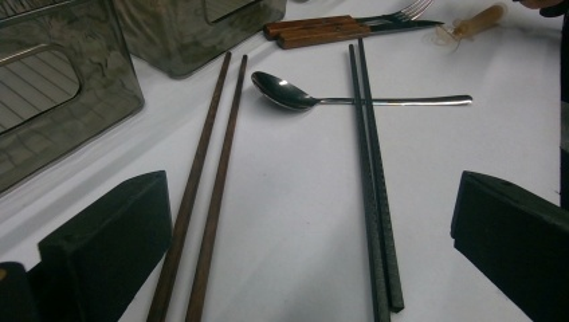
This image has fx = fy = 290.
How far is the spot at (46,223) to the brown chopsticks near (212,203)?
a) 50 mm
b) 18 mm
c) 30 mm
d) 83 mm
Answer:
d)
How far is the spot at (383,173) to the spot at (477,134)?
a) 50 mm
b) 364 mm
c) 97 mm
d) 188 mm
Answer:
c)
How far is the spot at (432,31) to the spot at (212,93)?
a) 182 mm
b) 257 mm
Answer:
b)
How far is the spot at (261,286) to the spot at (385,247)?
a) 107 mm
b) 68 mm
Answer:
b)
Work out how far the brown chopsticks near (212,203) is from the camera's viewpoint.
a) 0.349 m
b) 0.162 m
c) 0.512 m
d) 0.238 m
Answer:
b)
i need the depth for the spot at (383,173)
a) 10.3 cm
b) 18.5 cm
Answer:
b)
